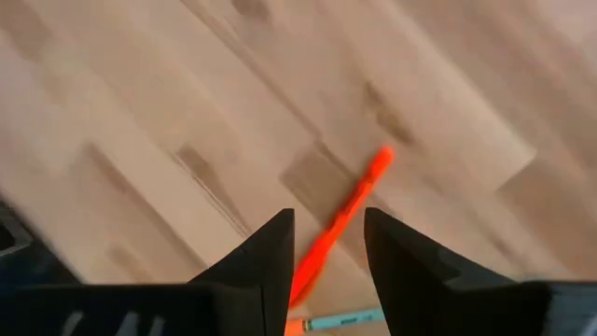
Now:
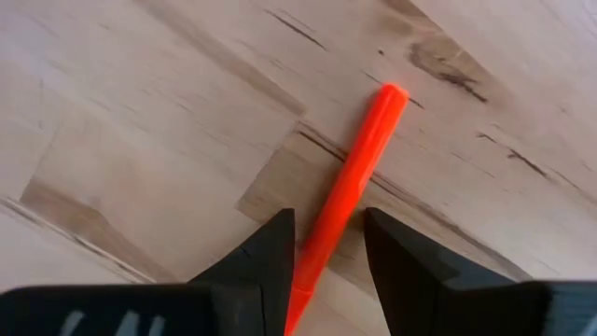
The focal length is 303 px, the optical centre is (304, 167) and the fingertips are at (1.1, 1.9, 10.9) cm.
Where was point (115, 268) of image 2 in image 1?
[220, 209]
